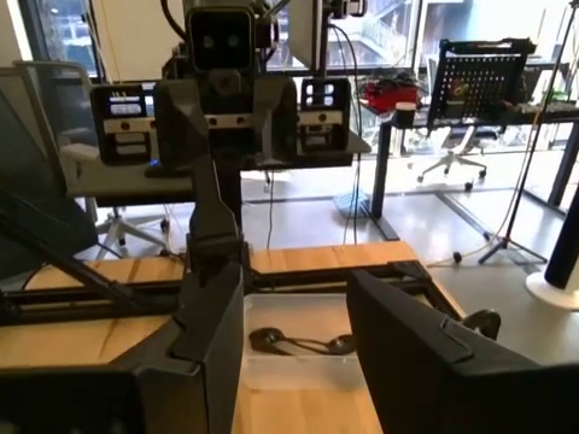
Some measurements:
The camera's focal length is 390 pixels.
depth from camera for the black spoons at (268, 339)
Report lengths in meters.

Maybe 0.584 m.

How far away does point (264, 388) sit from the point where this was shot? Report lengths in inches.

Maybe 20.3 in.

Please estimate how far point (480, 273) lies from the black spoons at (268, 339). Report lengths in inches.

~78.5 in

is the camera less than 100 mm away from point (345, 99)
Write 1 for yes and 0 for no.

0

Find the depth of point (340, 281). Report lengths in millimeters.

Depth: 720 mm.

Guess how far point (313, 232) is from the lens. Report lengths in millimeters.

Estimated at 2638 mm.

